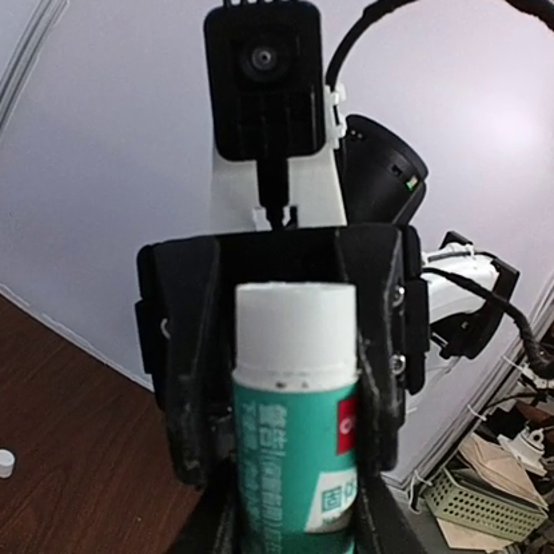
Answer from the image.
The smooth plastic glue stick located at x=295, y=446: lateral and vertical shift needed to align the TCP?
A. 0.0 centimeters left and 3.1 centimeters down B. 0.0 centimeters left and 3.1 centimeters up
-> B
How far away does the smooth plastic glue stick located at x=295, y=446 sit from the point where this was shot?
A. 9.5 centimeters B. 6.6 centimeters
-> B
